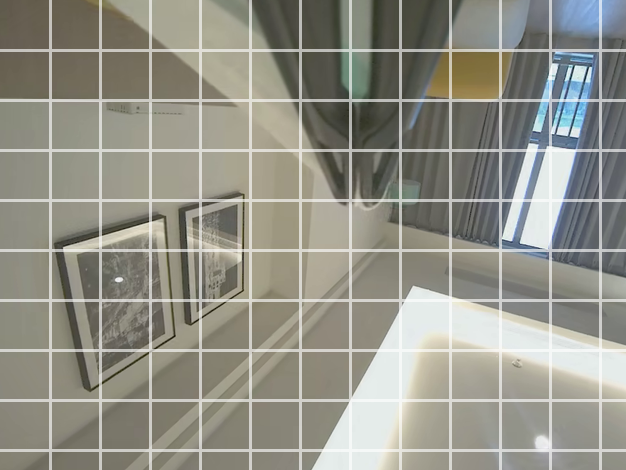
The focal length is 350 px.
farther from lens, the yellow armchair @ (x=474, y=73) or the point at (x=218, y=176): The yellow armchair @ (x=474, y=73)
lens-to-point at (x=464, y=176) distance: 3.39 m
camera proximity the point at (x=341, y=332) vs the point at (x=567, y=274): The point at (x=341, y=332)
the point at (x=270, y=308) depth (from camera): 2.34 m
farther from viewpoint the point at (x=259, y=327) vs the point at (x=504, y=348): The point at (x=504, y=348)
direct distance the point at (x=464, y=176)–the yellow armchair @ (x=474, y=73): 1.27 m
